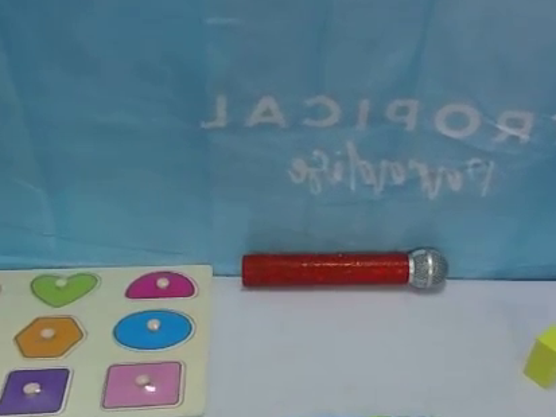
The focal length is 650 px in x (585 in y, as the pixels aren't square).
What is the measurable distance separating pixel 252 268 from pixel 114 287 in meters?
0.151

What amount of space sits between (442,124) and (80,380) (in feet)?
1.451

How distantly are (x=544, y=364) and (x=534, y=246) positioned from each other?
190mm

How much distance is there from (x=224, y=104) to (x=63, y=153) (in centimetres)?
17.0

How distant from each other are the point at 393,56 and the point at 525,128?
0.152m

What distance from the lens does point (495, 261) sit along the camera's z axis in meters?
0.753

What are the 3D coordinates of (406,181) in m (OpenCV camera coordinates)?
(0.137, -0.032, 0.691)

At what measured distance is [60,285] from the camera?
0.724m

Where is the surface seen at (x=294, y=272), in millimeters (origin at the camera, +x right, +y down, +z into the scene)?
(18, 80, 726)

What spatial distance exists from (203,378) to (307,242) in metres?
0.215

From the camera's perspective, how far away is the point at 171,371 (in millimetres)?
630

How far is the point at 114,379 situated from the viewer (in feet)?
2.036

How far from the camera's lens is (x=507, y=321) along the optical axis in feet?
2.275

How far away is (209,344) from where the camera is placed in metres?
0.660

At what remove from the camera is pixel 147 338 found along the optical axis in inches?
25.98

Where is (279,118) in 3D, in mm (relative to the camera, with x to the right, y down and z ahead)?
(3, -95, 651)

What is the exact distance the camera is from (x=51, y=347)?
2.143 feet

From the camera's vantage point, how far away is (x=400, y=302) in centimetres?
71.6
